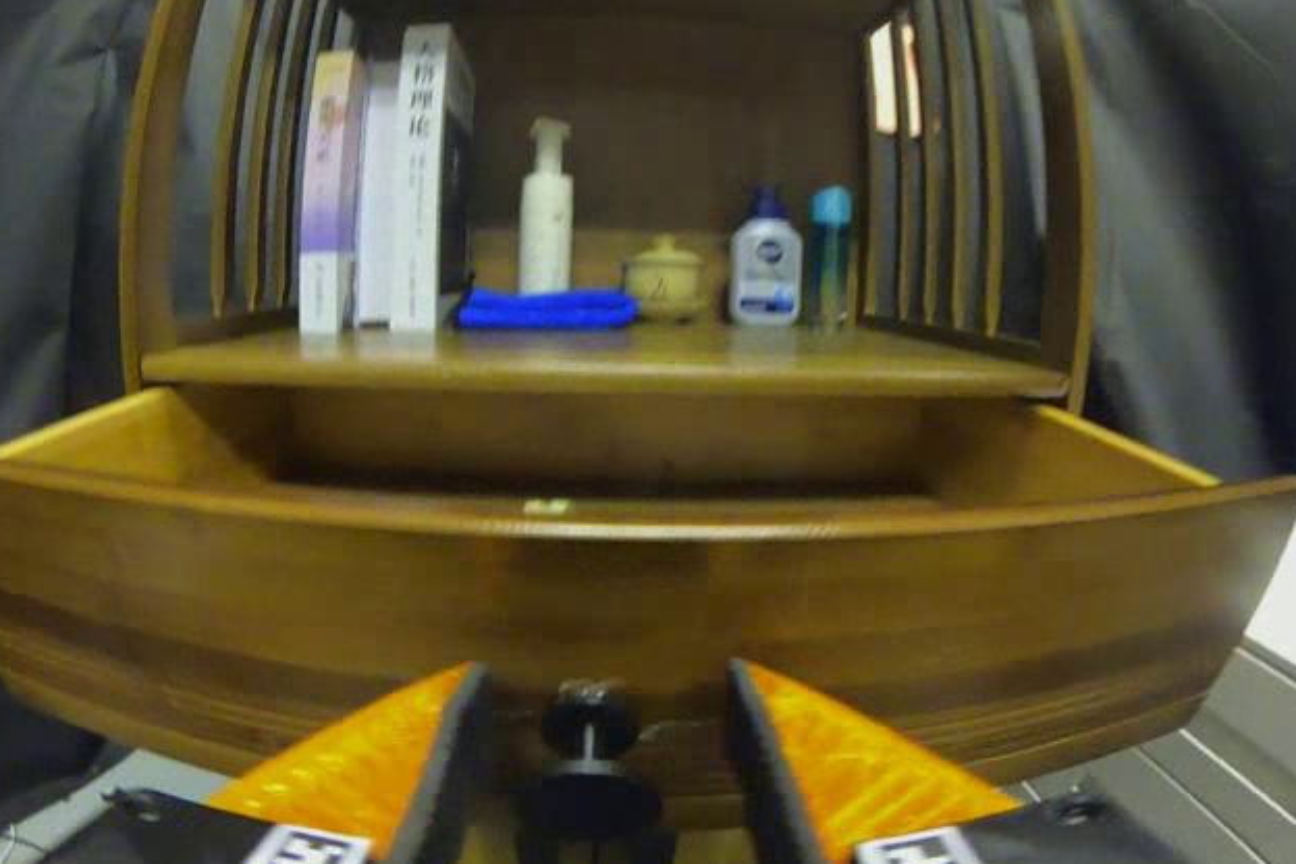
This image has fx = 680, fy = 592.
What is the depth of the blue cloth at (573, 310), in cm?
50.7
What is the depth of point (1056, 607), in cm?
16.1
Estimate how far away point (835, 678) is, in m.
0.163
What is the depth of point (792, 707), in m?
0.125
